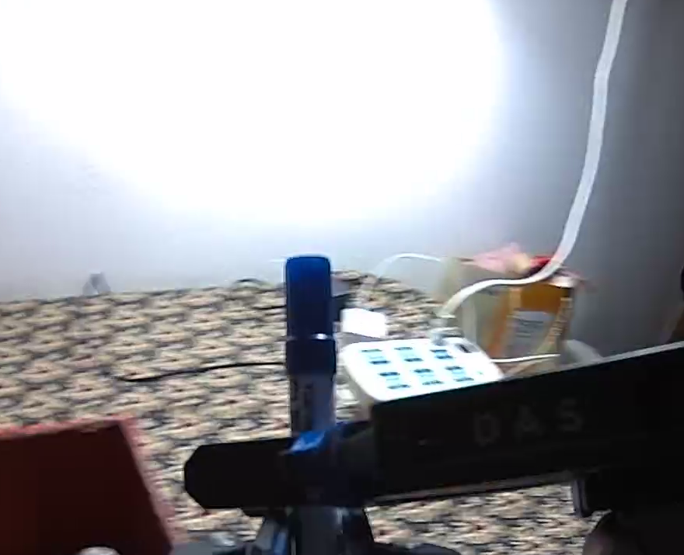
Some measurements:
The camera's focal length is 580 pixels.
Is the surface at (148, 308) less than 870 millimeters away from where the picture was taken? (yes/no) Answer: Yes.
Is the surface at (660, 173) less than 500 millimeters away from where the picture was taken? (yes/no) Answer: No.
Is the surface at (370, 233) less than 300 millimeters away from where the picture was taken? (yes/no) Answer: No.
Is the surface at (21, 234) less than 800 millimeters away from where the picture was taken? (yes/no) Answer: Yes.
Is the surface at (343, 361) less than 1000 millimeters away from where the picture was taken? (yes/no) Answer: Yes.
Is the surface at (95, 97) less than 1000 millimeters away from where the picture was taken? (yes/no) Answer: Yes.
